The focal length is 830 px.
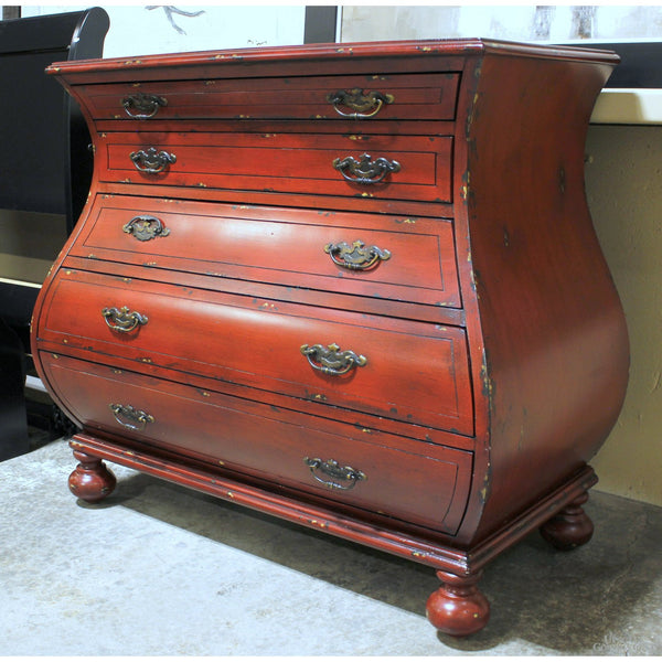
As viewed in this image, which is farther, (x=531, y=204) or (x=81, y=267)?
(x=81, y=267)

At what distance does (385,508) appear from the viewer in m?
1.61

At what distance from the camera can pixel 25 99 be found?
2.49 meters

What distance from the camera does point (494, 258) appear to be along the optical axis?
1.50 meters

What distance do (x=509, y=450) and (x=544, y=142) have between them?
2.11 feet

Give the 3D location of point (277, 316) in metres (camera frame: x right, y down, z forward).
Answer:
(-0.11, -0.03, 1.63)

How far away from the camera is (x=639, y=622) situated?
166cm

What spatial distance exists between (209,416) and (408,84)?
801mm

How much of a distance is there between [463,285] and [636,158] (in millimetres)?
881

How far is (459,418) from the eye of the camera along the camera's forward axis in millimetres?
1427

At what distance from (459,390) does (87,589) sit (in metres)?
0.91

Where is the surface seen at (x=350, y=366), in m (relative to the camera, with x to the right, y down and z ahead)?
(0.04, 0.07, 1.53)

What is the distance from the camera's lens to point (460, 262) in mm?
1450

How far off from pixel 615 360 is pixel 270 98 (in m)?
0.92

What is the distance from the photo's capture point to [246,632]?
160cm

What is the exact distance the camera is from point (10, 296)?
2.50 meters

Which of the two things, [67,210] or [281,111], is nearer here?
[281,111]

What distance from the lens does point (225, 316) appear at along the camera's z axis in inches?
66.6

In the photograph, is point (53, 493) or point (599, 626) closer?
point (599, 626)

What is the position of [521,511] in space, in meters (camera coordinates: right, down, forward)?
(0.39, 0.37, 1.69)

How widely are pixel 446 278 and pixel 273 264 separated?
38 centimetres
